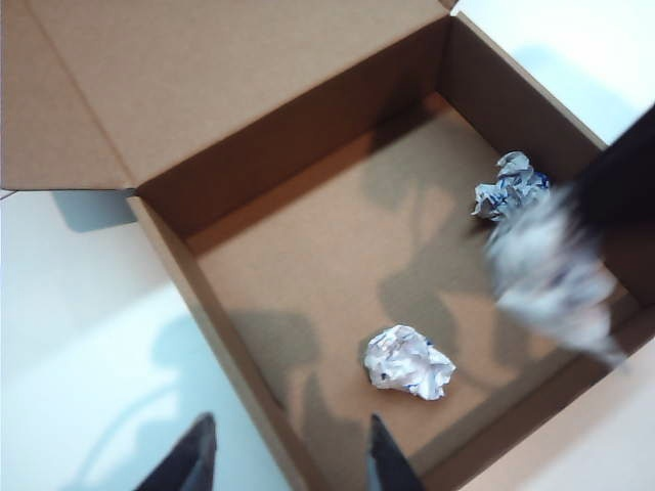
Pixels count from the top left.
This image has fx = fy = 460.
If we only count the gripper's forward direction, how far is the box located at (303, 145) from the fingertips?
About 0.204 m, forward only.
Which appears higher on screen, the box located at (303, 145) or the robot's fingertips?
In the image, the box located at (303, 145) appears higher than the robot's fingertips.
